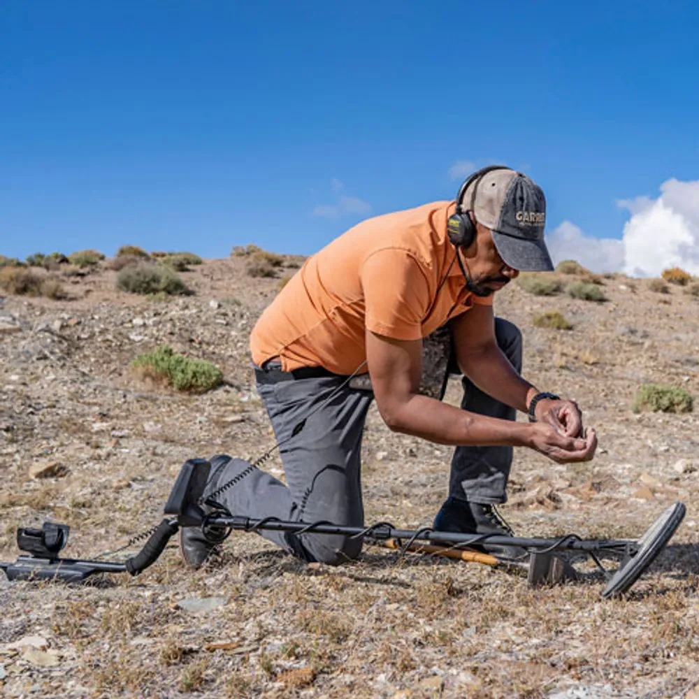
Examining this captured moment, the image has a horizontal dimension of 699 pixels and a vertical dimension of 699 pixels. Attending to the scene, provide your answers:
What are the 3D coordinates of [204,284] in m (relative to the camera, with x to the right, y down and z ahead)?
(-3.19, -1.42, 16.59)

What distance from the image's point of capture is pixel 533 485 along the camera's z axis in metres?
5.12

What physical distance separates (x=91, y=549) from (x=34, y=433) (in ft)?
8.83

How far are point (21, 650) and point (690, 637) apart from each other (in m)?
2.08

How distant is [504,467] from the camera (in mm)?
3363

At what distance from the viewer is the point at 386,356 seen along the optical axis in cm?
272

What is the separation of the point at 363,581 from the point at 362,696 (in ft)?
3.04

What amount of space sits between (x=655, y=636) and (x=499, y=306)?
41.1 feet

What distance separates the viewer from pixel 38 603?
2.82 metres

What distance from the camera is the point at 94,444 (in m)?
6.08

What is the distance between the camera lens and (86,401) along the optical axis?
24.0 ft

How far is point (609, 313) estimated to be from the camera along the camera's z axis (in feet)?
49.1

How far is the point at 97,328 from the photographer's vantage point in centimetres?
1000

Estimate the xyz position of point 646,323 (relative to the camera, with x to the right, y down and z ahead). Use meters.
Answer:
(5.66, -0.49, 14.41)

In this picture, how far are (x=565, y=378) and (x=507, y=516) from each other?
6070 millimetres

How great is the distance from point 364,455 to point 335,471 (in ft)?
9.48

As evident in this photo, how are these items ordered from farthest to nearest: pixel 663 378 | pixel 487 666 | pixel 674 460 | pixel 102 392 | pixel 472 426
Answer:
pixel 663 378 → pixel 102 392 → pixel 674 460 → pixel 472 426 → pixel 487 666

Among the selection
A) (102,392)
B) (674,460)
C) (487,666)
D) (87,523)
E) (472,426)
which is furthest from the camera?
(102,392)

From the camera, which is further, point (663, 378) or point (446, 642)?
point (663, 378)

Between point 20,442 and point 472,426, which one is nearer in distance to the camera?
point 472,426

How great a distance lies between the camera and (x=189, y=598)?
287cm

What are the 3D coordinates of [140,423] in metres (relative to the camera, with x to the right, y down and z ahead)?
(-1.92, 0.68, 6.92)

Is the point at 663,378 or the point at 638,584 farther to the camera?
the point at 663,378
